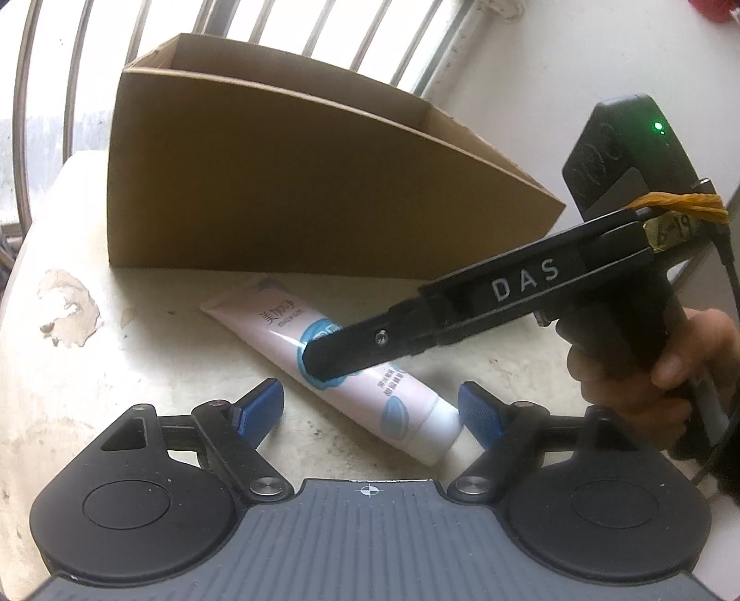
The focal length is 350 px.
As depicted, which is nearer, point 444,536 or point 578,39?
point 444,536

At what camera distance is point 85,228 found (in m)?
0.180

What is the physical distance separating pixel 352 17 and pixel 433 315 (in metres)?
0.801

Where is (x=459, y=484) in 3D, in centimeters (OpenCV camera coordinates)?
(1.8, 3.8, 6.2)

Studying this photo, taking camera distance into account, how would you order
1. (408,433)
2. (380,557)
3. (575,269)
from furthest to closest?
(408,433) → (575,269) → (380,557)

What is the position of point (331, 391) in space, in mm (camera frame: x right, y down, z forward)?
(-21, 43, 160)

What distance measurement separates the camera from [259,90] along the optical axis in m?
0.128

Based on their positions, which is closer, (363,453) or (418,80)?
(363,453)

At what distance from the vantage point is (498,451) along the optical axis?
0.239 feet

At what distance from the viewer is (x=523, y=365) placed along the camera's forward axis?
27.2 cm

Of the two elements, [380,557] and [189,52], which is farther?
[189,52]

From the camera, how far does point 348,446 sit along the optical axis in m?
0.164

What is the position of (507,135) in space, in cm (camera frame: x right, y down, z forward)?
(35.7, -44.5, 79.7)

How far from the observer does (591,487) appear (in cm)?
5.3

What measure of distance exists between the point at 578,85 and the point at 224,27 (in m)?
0.809

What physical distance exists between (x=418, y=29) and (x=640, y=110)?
0.819m

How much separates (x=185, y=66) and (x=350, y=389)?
1.285 ft

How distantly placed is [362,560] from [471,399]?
0.089 m

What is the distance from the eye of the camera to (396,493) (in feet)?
0.202

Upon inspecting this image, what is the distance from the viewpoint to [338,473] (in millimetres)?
151

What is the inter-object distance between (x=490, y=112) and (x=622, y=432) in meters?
0.976

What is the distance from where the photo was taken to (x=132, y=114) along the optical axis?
0.111m

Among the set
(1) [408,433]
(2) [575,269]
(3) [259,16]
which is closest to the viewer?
(2) [575,269]
